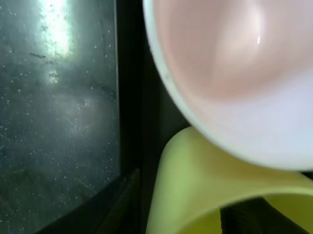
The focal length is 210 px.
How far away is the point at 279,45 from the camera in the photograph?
0.108m

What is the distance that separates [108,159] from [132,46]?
0.074 m

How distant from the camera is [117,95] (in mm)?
130

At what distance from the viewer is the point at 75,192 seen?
0.149 metres

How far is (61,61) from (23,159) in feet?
0.226

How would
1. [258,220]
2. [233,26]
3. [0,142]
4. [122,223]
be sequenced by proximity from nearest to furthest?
[258,220]
[122,223]
[233,26]
[0,142]

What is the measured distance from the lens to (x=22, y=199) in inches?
5.87

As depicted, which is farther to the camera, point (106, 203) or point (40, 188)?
point (40, 188)

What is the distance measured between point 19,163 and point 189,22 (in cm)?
13.6

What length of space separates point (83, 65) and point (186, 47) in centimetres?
6.0

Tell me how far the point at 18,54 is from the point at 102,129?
0.206 feet

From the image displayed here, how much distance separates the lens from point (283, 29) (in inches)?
4.24

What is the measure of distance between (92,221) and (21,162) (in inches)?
4.01

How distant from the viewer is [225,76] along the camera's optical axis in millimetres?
120

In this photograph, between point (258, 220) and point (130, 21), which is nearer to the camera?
point (258, 220)

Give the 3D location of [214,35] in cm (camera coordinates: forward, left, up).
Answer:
(11.6, -3.2, 4.6)

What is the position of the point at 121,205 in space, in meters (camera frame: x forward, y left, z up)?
(0.083, 0.014, -0.035)

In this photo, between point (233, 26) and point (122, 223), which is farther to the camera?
point (233, 26)

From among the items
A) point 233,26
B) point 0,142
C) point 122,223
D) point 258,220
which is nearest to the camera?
point 258,220

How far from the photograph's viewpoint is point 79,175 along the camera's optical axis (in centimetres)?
14.5

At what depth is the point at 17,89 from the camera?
127mm

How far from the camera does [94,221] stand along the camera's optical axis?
6.5 centimetres

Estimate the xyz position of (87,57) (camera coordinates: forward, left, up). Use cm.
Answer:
(12.4, 3.9, 3.4)
